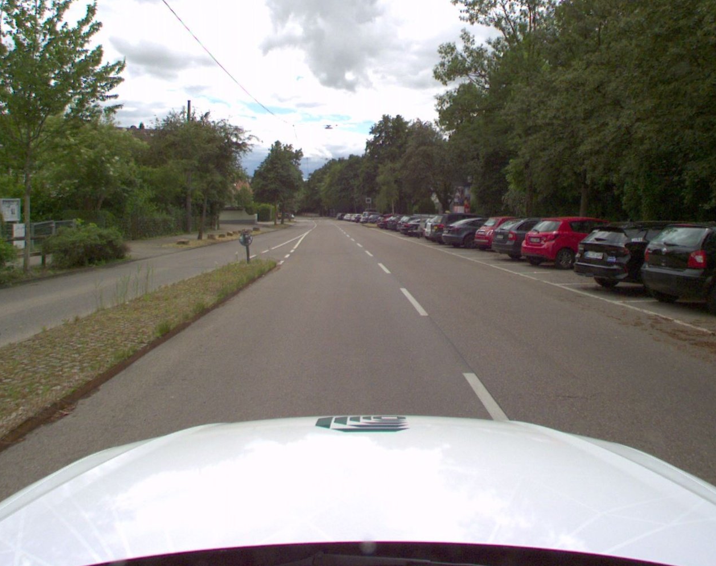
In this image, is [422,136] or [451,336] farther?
[422,136]

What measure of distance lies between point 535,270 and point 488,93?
15.7m

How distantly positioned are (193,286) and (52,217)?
708 inches

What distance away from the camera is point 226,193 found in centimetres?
4723

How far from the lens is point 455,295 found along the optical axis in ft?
33.8

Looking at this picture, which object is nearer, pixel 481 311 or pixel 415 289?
pixel 481 311

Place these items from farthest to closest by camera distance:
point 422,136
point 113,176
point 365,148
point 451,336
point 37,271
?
point 365,148 > point 422,136 > point 113,176 > point 37,271 > point 451,336

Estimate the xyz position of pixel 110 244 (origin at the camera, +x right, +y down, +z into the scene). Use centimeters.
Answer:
(-769, -122, 1714)

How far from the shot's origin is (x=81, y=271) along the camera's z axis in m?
15.3

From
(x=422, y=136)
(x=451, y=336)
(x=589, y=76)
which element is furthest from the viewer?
(x=422, y=136)

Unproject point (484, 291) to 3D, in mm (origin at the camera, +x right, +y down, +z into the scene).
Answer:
(2465, 125, 10921)

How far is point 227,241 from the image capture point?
31.3 m

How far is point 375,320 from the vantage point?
8.01 metres

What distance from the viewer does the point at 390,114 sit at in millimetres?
75710

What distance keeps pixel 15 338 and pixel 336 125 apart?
3138cm

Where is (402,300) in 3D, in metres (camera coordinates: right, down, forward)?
(0.77, 0.26, 9.64)

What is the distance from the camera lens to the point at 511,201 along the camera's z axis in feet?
153

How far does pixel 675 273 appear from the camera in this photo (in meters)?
8.97

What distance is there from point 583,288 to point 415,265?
563 cm

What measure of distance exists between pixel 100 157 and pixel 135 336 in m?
18.3

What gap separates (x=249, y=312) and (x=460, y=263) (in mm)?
10221

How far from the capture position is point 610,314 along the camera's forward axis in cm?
872

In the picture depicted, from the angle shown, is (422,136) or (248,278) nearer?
(248,278)
